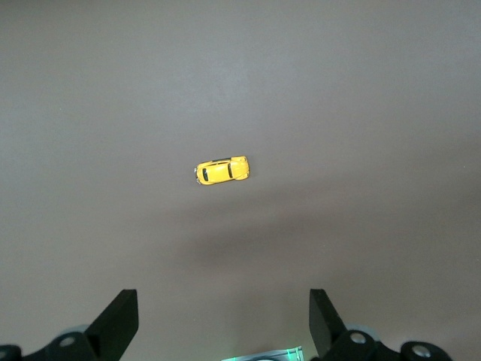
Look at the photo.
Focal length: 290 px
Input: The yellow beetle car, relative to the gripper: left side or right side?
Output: Left.
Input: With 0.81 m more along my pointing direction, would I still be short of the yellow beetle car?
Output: No.
